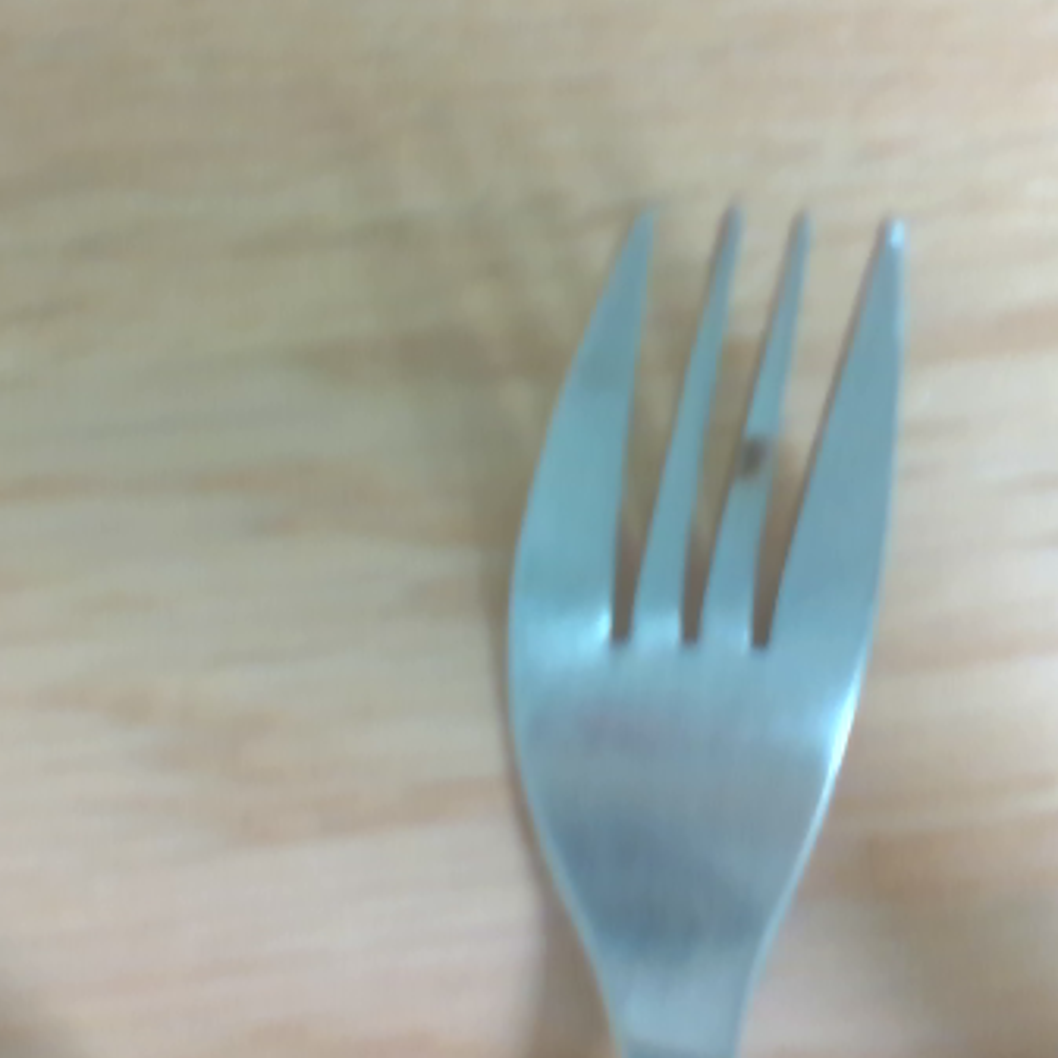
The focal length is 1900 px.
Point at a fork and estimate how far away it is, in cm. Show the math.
Location: (679, 739)
Edges: (510, 641), (858, 691)
Apparent span = sqrt((858 - 510)^2 + (691 - 641)^2) = 352 px
Real span ≈ 2.8 cm
Distance from the camera = focal length * real span / apparent span = 1900 * 2.8 / 352 = 15.1 cm
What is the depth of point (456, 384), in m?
0.156
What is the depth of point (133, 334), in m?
0.155
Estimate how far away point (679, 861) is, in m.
0.152
